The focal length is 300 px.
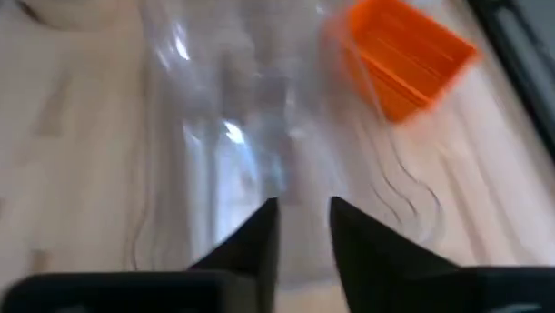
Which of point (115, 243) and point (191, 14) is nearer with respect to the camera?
point (115, 243)

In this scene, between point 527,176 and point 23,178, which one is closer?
point 23,178

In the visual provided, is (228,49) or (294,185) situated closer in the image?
(294,185)

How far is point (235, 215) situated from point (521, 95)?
42.9cm

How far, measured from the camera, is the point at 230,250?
65 mm

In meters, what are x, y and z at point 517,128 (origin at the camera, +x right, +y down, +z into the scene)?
(0.321, -0.037, 0.390)

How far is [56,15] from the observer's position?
402 mm

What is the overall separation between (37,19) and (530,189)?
67.4 cm

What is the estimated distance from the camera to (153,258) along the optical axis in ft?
0.935

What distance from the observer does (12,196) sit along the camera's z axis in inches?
11.74

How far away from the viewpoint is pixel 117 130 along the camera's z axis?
13.36 inches

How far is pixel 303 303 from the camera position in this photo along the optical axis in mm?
279

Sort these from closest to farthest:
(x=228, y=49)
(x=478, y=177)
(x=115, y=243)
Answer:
(x=115, y=243) → (x=478, y=177) → (x=228, y=49)

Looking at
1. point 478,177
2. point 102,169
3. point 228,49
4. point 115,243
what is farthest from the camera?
point 228,49

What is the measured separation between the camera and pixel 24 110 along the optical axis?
13.40 inches

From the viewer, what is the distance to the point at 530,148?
378 mm

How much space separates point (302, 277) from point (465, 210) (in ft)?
0.669

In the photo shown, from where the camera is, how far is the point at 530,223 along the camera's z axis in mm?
333

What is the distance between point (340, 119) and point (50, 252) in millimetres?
340

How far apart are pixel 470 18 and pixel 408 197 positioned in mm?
349

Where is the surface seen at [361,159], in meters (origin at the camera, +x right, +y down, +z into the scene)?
(0.100, 0.004, 0.351)

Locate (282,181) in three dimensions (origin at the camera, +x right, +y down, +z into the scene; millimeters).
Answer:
(5, 28, 330)

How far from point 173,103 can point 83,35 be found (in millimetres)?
171
